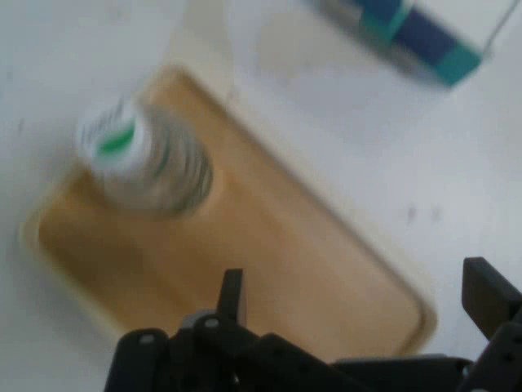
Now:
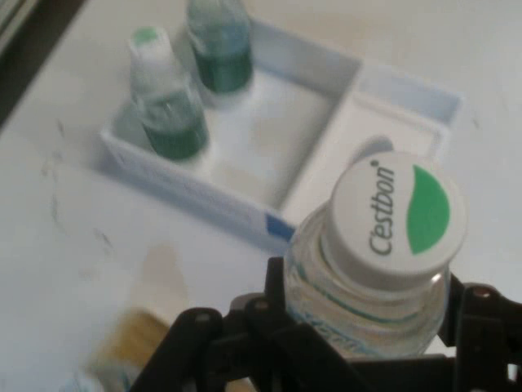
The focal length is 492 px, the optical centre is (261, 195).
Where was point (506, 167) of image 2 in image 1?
out of view
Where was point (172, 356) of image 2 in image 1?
on the gripper
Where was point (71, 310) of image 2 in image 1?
[93, 60]
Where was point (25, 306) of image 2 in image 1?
[39, 46]
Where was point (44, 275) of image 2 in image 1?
[62, 13]
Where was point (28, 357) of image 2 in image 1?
[42, 104]
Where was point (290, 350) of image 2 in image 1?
on the gripper
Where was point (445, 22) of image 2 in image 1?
out of view
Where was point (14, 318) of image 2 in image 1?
[26, 58]
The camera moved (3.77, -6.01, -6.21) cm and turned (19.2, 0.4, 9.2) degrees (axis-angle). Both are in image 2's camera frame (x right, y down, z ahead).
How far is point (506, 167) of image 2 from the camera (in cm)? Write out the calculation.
In image 1: out of view, so can't triangulate
Depth ≈ 54.3 cm
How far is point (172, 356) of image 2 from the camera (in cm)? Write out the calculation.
In image 1: it moves with the camera, so can't triangulate
Depth ≈ 11.2 cm
